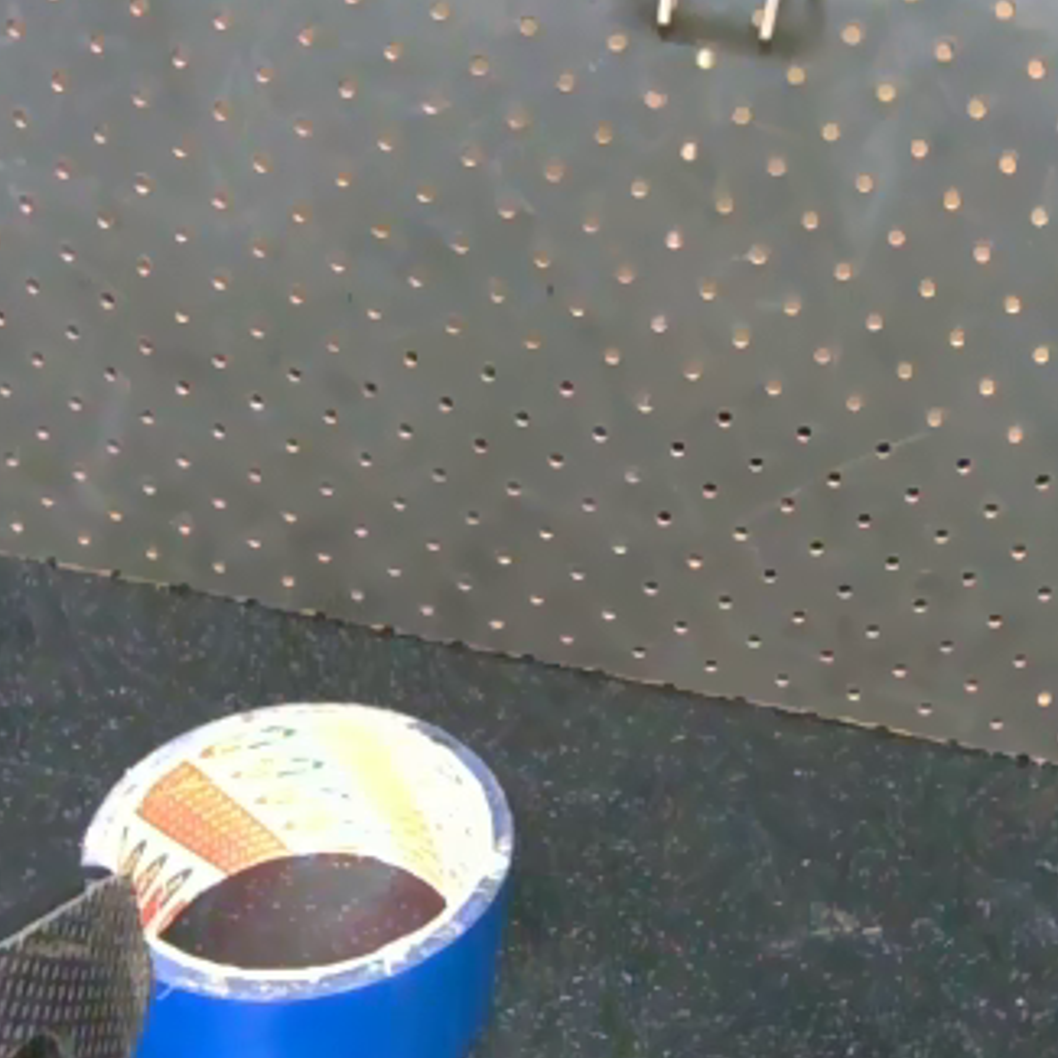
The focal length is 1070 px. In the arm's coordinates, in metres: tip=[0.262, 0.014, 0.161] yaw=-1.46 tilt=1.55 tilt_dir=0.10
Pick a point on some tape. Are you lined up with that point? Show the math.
Tape: at (301, 893)
Spot straight below the gripper: below the picture
Gap right in the picture ≈ -0.069 m
Gap up in the picture ≈ 0.130 m
Picture right, in the arm's axes = (cos(yaw), sin(yaw)) = (cos(-1.46), sin(-1.46)) = (0.111, -0.994)
Picture up, in the arm's axes = (-sin(yaw), cos(yaw)) = (0.994, 0.111)
Move = gap right × picture right + gap up × picture up = -0.069 × (0.111, -0.994) + 0.130 × (0.994, 0.111) = (0.122, 0.083) m
Target = tip + move = (0.262, 0.014) + (0.122, 0.083) = (0.384, 0.097) m
Length of the move = √(0.122² + 0.083²) = 0.148 m
Lined up (within 0.02 m)? 0.148 ≥ 0.02, so no
